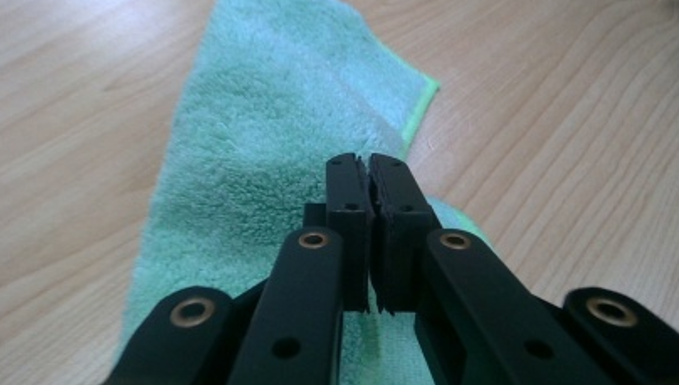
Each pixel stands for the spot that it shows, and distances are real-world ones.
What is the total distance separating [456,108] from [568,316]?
151mm

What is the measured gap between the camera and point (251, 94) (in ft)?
0.59

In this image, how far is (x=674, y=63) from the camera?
0.22 metres

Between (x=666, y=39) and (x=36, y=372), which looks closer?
(x=36, y=372)

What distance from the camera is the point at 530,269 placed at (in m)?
0.16

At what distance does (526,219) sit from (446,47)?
4.26 inches

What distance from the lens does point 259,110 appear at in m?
0.18

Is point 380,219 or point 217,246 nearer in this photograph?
point 380,219

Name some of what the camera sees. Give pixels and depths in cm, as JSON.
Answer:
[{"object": "fluffy cloth", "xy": [261, 147], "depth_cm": 16.8}]

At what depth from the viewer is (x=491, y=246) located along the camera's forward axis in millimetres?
164

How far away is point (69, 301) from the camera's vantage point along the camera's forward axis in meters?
0.14

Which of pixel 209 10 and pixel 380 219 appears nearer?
pixel 380 219

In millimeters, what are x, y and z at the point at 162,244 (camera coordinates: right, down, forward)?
(-71, 21, 146)

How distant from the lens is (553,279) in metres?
0.16

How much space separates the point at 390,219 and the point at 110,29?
0.20m

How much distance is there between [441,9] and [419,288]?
0.20m

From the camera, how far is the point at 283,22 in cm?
20.0

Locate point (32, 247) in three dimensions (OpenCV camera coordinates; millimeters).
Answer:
(-126, 23, 148)
